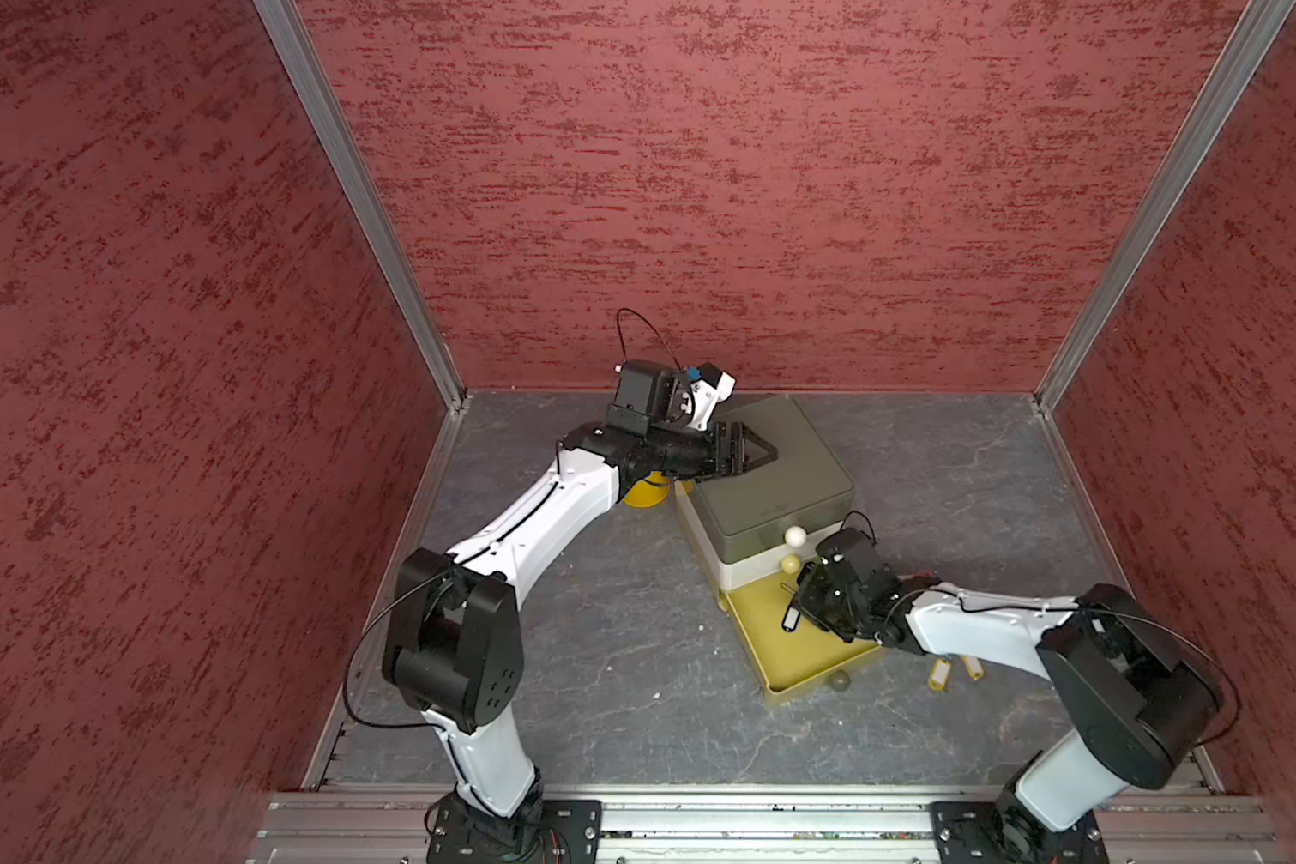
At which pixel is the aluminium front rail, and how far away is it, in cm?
(293, 835), 76.7 cm
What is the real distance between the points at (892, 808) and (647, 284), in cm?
86.4
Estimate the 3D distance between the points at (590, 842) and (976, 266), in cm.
102.2
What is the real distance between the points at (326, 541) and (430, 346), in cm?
41.6
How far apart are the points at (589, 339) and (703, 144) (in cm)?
42.8
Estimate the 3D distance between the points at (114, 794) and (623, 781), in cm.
49.9
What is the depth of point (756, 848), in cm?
74.7
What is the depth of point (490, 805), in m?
0.62
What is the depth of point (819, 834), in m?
0.77
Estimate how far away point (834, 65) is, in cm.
80.5
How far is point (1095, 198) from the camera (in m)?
0.96
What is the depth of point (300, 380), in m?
0.82
